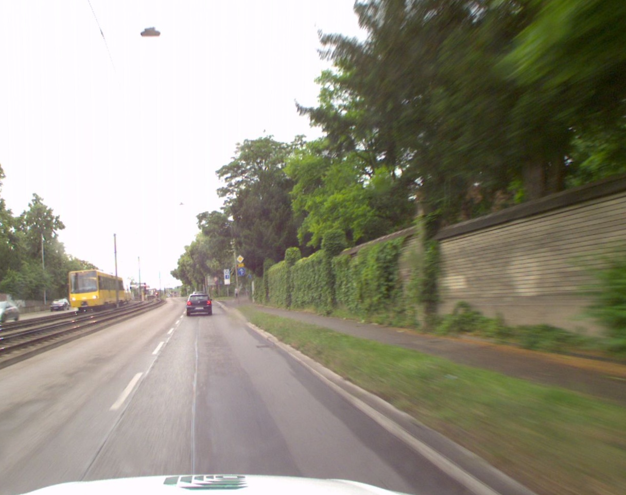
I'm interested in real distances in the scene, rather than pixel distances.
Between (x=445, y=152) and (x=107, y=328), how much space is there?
17.0m

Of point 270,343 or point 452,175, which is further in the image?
point 270,343

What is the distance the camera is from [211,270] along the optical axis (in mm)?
76111

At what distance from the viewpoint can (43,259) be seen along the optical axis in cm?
6357

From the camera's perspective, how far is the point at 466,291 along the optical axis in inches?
502

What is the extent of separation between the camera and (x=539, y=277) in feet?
34.3

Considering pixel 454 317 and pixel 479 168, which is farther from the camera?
pixel 454 317

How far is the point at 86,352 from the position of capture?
12.4 metres

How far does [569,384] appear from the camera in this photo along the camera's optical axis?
22.8ft

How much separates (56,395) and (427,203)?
10.7 m

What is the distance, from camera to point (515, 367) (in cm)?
832

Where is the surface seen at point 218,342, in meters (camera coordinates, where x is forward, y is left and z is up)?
(14.57, 2.89, -2.81)

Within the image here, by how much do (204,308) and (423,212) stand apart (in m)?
19.0

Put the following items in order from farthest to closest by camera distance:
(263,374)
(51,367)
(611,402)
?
1. (51,367)
2. (263,374)
3. (611,402)

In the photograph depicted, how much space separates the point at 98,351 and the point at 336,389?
7946 mm

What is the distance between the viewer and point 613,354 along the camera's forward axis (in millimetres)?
8357

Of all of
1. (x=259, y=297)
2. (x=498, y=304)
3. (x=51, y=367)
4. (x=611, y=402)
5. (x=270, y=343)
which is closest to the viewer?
(x=611, y=402)

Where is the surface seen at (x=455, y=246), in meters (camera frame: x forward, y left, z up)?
(13.11, -3.21, -0.03)

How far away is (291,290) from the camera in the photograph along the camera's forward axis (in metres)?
29.6

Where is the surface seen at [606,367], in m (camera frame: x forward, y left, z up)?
(8.04, -3.95, -1.69)

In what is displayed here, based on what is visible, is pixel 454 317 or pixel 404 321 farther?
pixel 404 321

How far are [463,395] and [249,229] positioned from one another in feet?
117

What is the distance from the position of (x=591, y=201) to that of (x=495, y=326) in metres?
3.07
